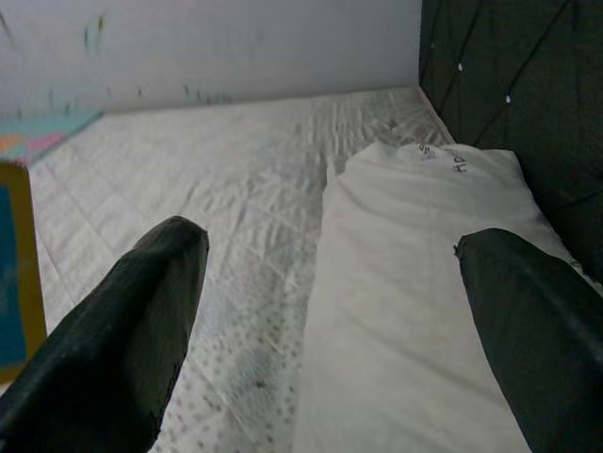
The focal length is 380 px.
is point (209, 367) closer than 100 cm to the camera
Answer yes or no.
yes
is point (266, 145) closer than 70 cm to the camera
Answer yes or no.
no
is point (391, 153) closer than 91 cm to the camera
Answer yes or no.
yes
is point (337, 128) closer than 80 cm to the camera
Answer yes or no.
no
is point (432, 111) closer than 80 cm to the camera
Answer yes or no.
no
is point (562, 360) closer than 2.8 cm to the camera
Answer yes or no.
no
